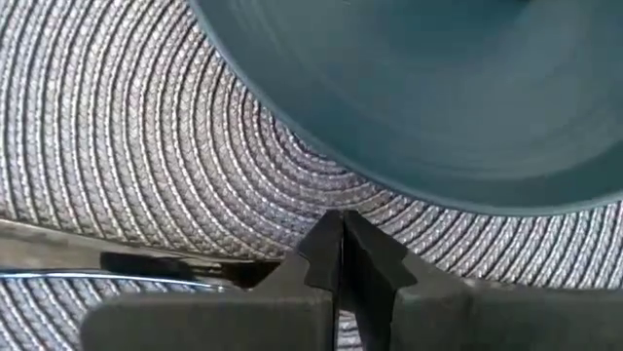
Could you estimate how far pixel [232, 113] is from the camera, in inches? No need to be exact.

4 inches

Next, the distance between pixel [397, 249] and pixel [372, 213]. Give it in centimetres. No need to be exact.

4 centimetres

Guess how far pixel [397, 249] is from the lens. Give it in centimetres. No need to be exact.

8 centimetres

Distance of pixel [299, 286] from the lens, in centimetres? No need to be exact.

6 centimetres

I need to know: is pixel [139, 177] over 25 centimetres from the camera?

no

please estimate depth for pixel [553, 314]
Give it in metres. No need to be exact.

0.03 metres

